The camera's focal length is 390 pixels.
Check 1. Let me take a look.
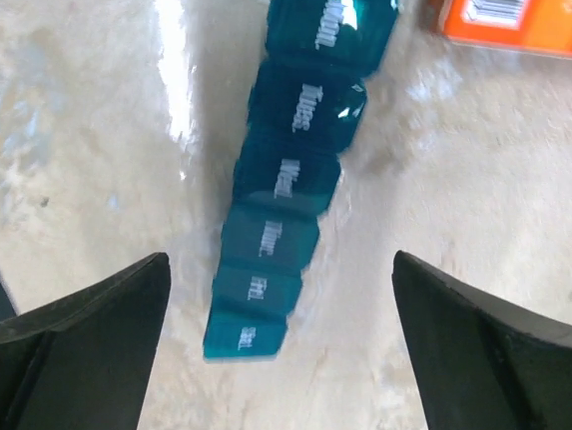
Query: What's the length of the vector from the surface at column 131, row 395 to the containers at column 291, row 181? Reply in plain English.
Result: Roughly 8.9 centimeters.
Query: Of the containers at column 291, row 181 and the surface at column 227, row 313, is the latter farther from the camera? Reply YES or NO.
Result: YES
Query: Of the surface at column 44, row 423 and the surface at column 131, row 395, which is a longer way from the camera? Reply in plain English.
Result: the surface at column 131, row 395
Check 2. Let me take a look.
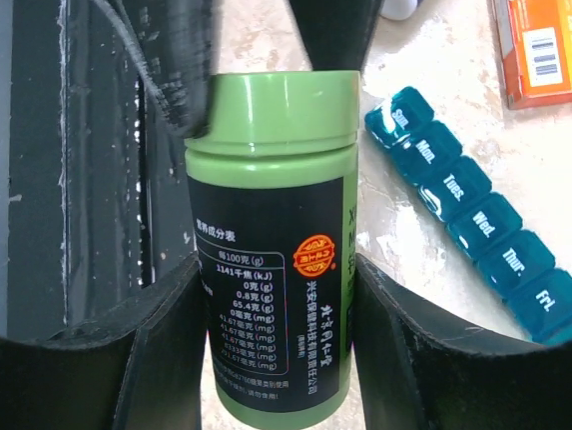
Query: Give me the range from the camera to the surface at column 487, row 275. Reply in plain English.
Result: Looks like 23.9 centimeters.
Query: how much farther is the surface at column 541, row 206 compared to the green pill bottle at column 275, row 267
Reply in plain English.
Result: I'd say 15.7 centimeters.
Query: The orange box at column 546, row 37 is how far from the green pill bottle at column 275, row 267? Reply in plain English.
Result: Estimated: 25.1 centimeters.
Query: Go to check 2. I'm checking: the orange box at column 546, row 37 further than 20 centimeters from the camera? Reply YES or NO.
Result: YES
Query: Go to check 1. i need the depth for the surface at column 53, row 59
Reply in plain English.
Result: Its depth is about 15.1 centimeters.
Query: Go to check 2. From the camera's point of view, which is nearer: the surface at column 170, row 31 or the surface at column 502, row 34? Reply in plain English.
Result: Pretty sure it's the surface at column 170, row 31.
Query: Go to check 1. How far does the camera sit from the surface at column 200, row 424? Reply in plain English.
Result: Estimated at 27.6 centimeters.
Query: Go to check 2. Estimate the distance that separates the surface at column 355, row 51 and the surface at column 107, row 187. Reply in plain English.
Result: ~24.9 centimeters
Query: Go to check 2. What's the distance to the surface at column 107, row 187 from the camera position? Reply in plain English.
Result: It's roughly 30.2 centimeters from the lens.
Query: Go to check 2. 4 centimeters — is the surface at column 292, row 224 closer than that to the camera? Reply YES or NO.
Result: NO
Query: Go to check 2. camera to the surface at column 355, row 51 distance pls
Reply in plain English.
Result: Somewhere near 11.1 centimeters.
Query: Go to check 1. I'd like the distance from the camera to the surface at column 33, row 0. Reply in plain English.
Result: 14.1 centimeters from the camera.
